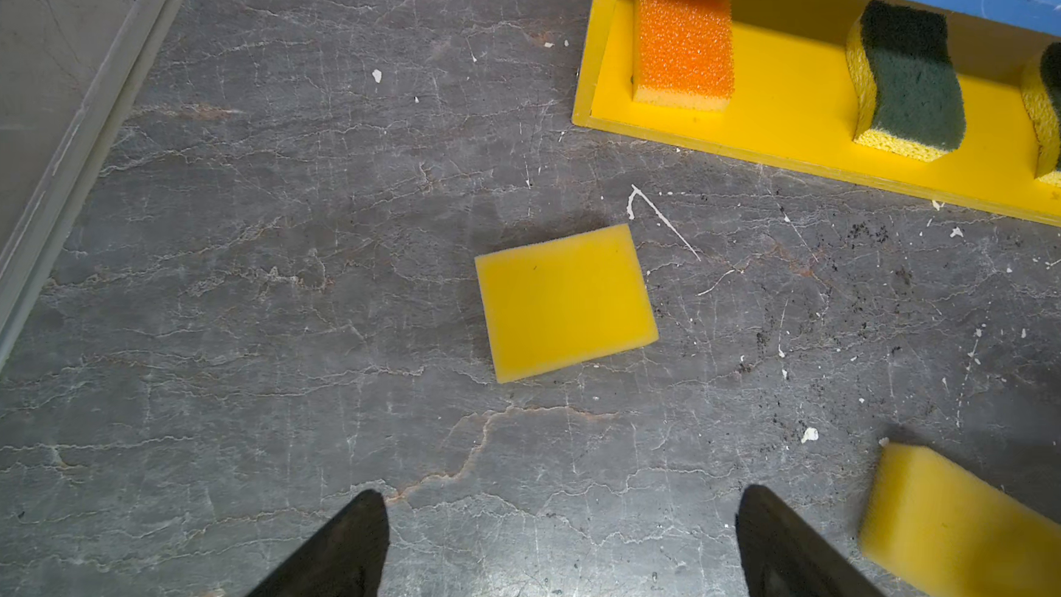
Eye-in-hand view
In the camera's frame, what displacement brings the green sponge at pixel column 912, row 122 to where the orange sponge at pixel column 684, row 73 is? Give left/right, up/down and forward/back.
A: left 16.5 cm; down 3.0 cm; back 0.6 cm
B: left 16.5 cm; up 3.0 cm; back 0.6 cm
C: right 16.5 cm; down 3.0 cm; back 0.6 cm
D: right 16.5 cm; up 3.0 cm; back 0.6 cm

B

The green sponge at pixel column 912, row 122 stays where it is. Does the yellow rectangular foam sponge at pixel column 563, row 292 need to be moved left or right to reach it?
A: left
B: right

B

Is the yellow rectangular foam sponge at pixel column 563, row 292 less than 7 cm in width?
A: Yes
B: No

B

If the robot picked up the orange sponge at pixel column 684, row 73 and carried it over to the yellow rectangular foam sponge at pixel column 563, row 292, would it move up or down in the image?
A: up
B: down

B

